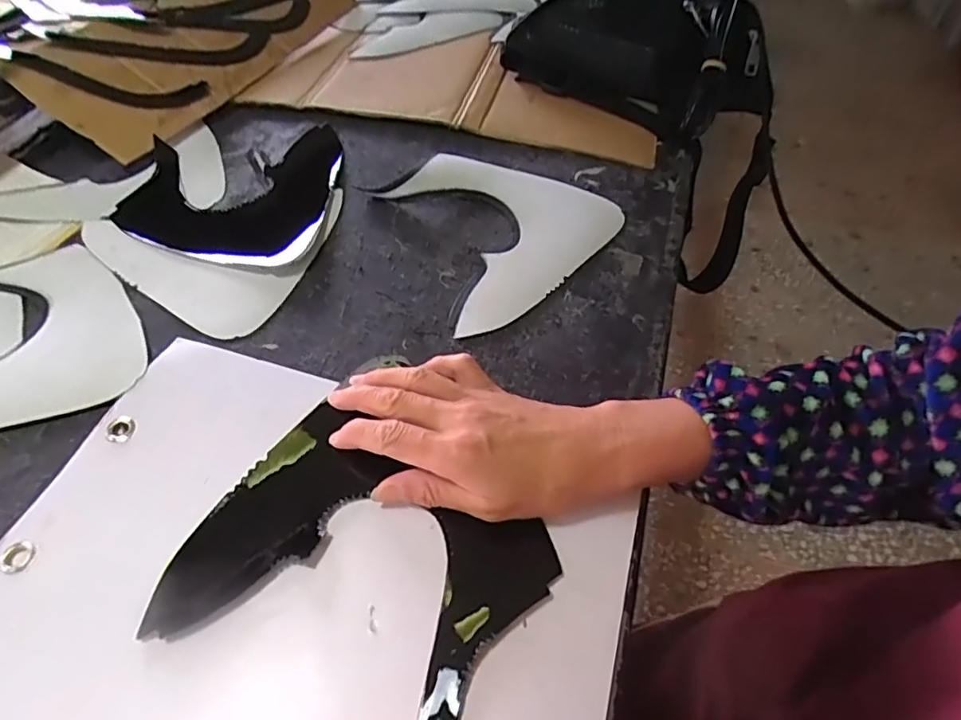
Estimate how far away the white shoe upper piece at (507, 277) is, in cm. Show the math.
Edges: (457, 318), (624, 223)
True span ~ 15.2 cm
Span in pixels = sqrt((624 - 457)**2 + (318 - 223)**2) = 192 px
Focal length ~ 570 px
Depth = focal length * true span / span in pixels = 570 * 15.2 / 192 = 45.1 cm
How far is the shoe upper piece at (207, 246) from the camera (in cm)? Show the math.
Edges: (82, 228), (333, 228)
True span ~ 20.2 cm
Span in pixels = 333 - 82 = 251 px
Depth = focal length * true span / span in pixels = 570 * 20.2 / 251 = 45.9 cm
